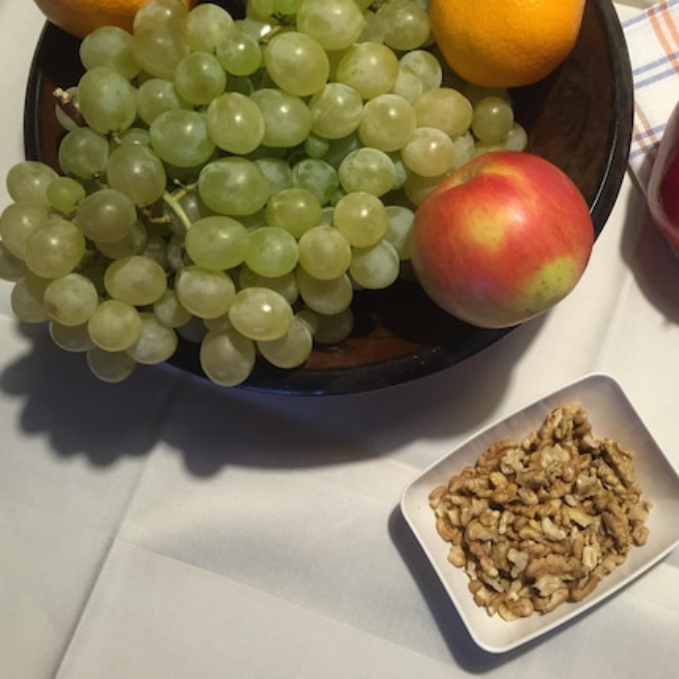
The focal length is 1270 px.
the red and yellow apple at x=501, y=239 depth (inches): 19
measured depth of the dark wooden bowl (inches): 21
range to the green grape at x=234, y=187 (inches): 19
closer to camera (the spot at x=158, y=19 vs the white square dish): spot at x=158, y=19
the spot at x=420, y=465 camera depth (inches): 23
